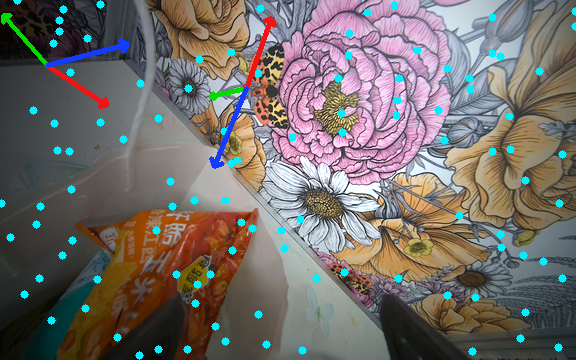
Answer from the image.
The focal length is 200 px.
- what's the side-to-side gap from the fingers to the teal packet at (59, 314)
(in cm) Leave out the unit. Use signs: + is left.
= 14.7
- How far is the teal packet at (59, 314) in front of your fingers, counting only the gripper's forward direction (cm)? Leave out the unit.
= 2.4
